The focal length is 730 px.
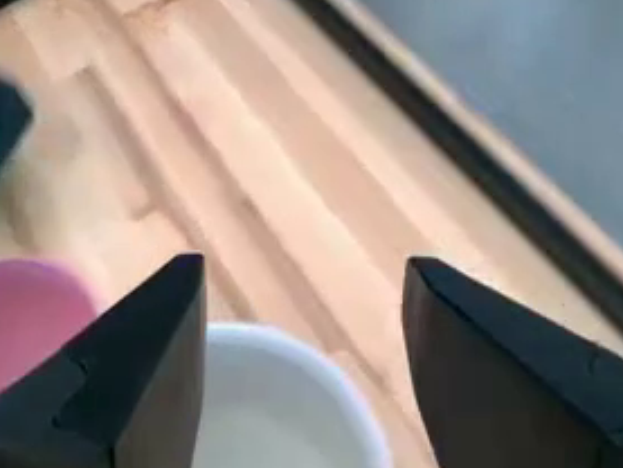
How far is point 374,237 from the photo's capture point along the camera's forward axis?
1.761 ft

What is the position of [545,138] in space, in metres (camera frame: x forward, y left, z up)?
(1.532, -0.470, 0.197)

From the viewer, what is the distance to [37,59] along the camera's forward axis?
0.671 meters

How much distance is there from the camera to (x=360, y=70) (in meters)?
0.616

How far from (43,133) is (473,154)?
362mm

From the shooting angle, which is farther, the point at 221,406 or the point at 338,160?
the point at 338,160

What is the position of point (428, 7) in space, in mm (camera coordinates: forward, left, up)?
(1755, -278, 543)

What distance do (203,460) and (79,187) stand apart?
0.816 feet

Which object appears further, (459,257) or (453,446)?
(459,257)

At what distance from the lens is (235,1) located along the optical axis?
2.219ft

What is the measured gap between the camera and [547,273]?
0.509 m

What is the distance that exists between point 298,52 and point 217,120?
96 millimetres

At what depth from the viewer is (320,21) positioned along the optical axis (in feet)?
2.127

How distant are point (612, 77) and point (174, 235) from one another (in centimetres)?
130.8

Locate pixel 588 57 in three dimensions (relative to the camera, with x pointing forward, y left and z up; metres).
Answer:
(1.621, -0.593, 0.383)

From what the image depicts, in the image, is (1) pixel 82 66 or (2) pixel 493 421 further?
(1) pixel 82 66

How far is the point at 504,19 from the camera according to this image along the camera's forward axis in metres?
1.709

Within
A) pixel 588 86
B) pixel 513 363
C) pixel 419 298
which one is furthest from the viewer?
pixel 588 86

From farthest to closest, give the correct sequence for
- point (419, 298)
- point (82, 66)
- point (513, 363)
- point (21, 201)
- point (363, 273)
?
point (82, 66) > point (21, 201) > point (363, 273) > point (419, 298) > point (513, 363)

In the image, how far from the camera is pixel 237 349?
42.4cm

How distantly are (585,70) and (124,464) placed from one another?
1.697 meters

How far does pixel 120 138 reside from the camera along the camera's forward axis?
2.001 feet
